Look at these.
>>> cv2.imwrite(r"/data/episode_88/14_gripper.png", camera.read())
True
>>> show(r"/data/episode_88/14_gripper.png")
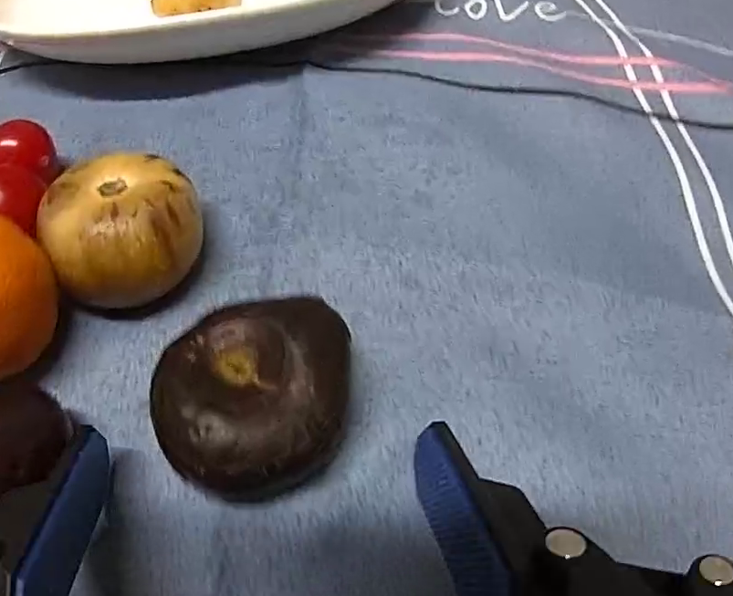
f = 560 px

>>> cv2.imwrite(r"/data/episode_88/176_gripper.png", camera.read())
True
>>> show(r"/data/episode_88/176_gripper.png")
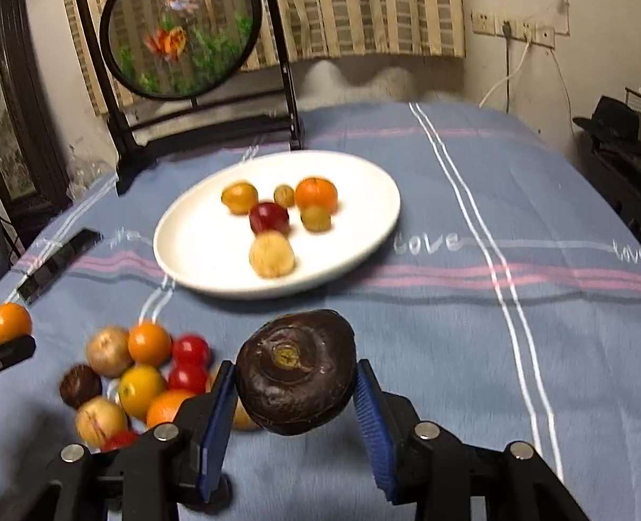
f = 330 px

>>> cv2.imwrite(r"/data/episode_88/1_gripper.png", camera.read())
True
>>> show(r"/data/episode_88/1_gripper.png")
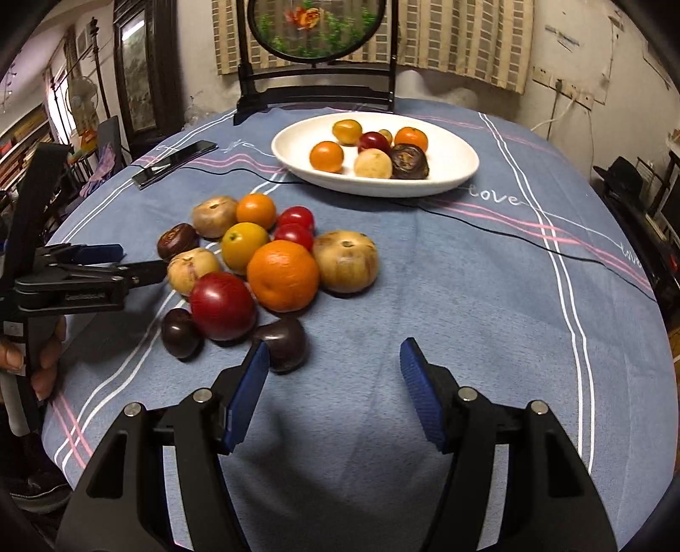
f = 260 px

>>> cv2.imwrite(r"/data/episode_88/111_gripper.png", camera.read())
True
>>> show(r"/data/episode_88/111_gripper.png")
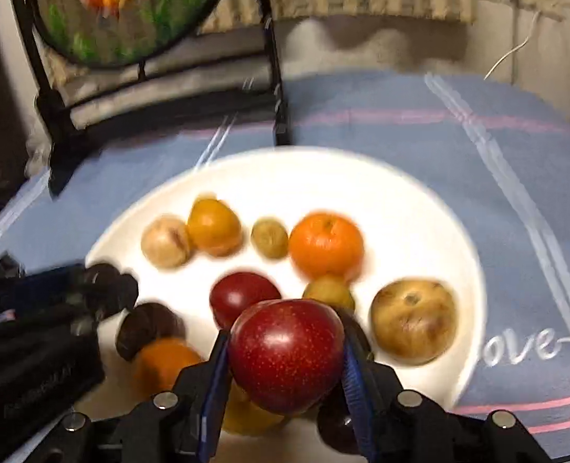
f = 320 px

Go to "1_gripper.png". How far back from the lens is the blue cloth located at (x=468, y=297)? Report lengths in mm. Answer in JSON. {"answer_mm": 167}
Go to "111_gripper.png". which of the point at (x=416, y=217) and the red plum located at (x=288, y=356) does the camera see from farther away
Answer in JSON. {"answer": "point at (x=416, y=217)"}
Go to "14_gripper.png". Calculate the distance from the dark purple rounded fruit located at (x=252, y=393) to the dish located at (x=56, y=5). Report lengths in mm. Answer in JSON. {"answer_mm": 255}
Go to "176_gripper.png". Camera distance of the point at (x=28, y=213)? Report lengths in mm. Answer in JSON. {"answer_mm": 1257}
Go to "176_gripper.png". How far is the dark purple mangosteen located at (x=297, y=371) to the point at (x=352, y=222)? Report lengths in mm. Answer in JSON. {"answer_mm": 243}
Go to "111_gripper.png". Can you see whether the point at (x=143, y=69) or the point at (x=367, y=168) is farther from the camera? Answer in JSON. {"answer": "point at (x=143, y=69)"}
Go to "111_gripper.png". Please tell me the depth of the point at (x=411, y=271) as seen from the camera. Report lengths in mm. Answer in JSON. {"answer_mm": 186}
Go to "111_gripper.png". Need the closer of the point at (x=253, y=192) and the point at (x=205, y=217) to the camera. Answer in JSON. {"answer": "point at (x=205, y=217)"}
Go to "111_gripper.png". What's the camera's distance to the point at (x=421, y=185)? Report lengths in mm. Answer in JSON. {"answer_mm": 254}
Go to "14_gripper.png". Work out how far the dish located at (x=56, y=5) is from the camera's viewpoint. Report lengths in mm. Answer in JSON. {"answer_mm": 234}
